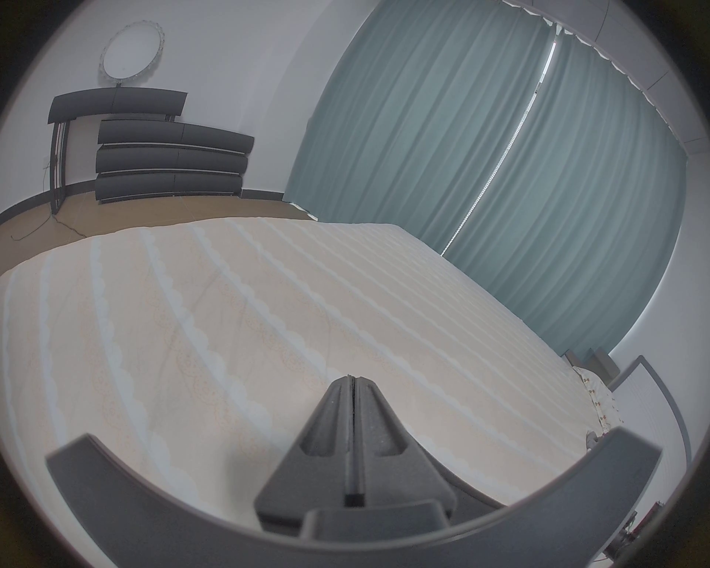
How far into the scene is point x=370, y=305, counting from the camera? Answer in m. 0.31 metres.
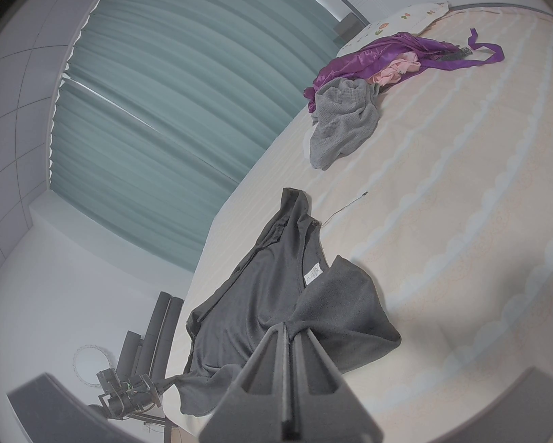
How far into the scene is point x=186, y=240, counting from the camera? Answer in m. 2.19 metres.
